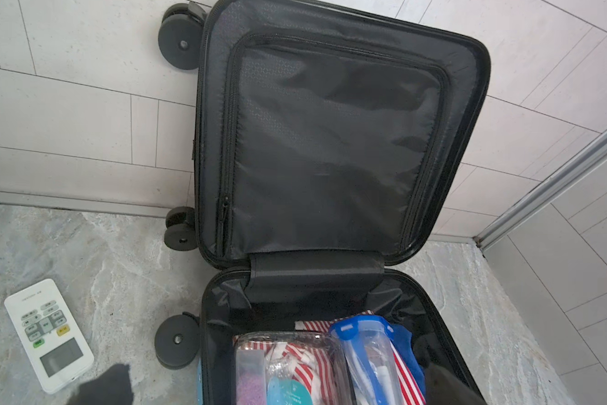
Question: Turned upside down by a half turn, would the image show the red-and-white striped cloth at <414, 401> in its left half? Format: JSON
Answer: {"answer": "yes"}

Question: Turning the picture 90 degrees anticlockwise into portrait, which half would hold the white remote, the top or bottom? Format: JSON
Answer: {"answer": "bottom"}

